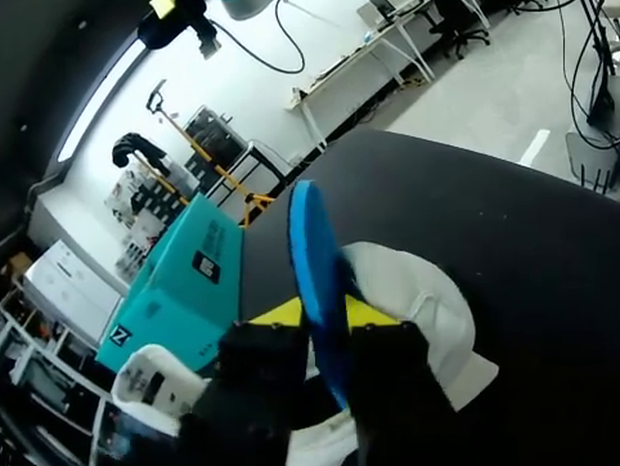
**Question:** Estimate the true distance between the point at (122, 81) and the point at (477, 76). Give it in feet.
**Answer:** 12.5 feet

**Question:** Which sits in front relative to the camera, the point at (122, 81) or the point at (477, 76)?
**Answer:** The point at (477, 76)

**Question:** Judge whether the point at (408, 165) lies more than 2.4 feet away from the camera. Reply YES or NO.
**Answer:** NO

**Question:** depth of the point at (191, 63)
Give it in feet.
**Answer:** 7.8 feet

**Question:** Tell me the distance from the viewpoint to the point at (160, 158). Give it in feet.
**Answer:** 7.6 feet

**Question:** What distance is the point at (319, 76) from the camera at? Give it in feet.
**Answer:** 8.3 feet

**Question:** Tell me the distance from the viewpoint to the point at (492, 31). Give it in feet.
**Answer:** 6.5 feet

